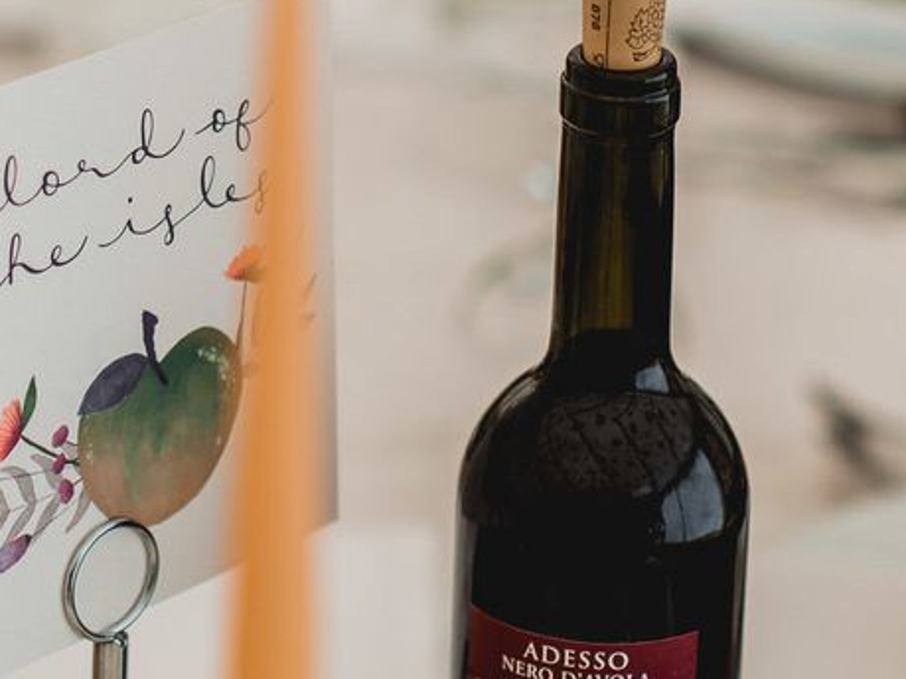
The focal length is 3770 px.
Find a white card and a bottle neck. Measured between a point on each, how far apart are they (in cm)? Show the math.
White card: at (74, 314), depth ≈ 99.6 cm
Bottle neck: at (614, 216), depth ≈ 102.4 cm
Difference in the image plane ≈ 14.8 cm
Depth difference = 102.4 − 99.6 = 2.8 cm
Total distance = √(difference in the image plane² + depth difference²) = √(14.8² + 2.8²) = 15.1 cm
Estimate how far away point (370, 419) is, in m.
1.549
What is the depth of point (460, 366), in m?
1.602
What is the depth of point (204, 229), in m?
1.020
